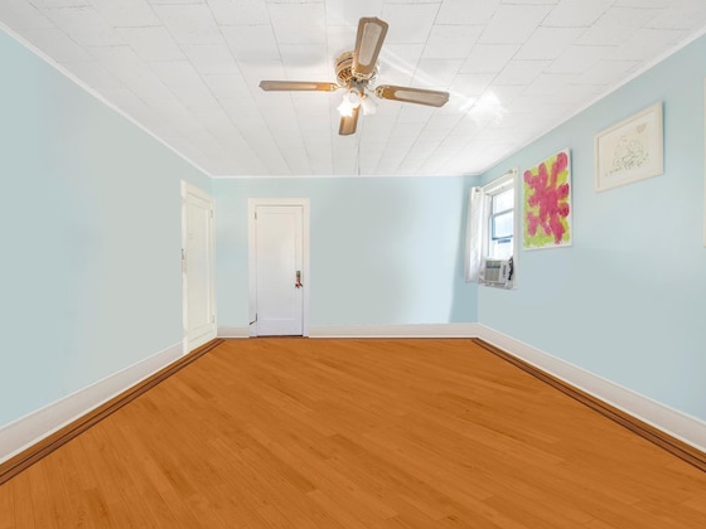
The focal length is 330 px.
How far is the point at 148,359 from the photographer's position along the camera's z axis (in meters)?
3.33

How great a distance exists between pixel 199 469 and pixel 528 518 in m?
1.67

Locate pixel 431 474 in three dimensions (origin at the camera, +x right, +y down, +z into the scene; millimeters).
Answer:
(421, 1133, 1797)

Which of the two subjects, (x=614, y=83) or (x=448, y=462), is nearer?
(x=448, y=462)

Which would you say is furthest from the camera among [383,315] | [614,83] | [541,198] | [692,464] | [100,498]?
[383,315]

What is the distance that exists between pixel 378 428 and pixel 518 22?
2.69 metres

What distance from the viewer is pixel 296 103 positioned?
9.23 feet

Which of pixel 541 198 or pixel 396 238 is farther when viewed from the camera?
pixel 396 238

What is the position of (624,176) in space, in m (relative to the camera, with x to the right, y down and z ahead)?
(2.13, -0.69, 2.68)

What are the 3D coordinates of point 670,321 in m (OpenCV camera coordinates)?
(2.16, 0.39, 2.34)

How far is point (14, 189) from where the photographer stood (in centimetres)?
192

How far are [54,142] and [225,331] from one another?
11.6 ft

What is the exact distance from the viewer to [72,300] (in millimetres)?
2351

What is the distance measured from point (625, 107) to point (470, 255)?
2666 mm

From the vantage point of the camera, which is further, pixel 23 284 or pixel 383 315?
pixel 383 315

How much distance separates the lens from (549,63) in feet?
7.82

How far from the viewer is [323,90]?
2117mm

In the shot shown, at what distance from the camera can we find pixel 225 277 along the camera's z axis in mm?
5217

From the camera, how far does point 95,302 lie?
259cm

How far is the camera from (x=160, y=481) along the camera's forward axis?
169cm

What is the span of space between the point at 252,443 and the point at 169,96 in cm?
275

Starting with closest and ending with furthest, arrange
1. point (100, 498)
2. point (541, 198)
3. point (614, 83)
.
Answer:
point (100, 498), point (614, 83), point (541, 198)

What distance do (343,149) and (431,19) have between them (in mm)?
2198
